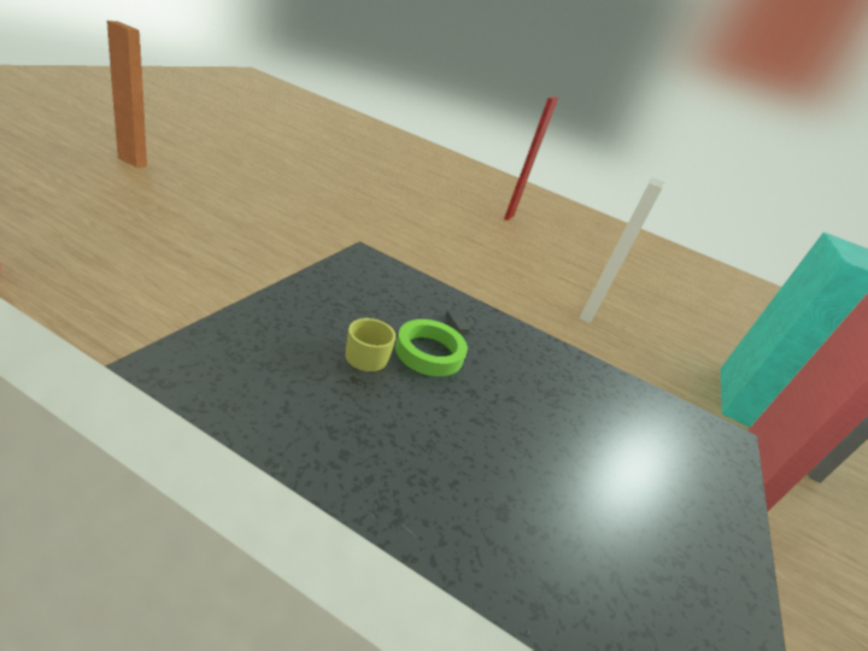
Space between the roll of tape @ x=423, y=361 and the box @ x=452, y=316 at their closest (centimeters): 2.4
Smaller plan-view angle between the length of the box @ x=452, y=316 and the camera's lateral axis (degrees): 68
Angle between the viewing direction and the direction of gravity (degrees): 57
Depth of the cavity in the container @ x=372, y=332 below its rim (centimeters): 4.1
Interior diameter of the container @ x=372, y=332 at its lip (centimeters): 5.7
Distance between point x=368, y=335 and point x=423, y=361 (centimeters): 8.9
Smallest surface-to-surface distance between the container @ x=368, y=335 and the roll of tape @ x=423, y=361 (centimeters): 1.7
